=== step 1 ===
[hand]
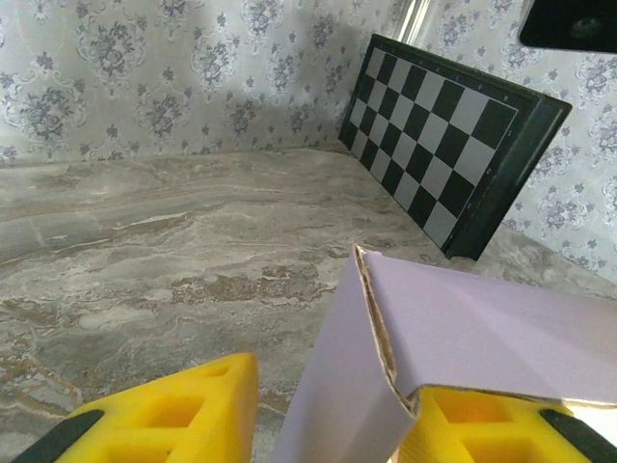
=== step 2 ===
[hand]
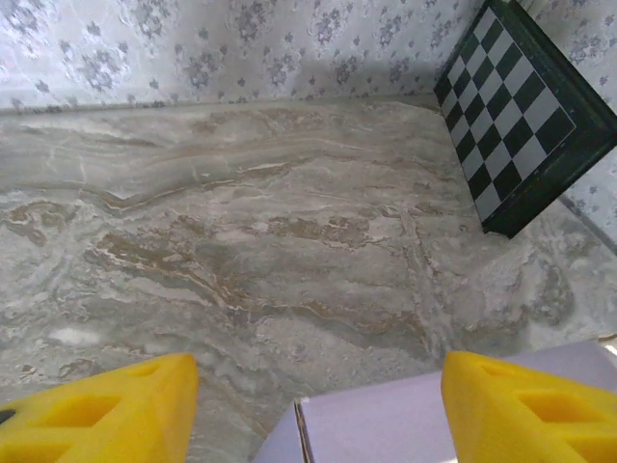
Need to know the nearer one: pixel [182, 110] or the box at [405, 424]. The box at [405, 424]
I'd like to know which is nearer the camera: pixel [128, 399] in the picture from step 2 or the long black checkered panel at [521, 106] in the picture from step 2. Pixel [128, 399] in the picture from step 2
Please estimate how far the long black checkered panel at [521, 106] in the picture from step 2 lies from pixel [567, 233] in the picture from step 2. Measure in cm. 21.2 cm
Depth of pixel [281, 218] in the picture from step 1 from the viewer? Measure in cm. 38.0 cm
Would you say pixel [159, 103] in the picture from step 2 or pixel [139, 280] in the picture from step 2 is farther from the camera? Pixel [159, 103] in the picture from step 2
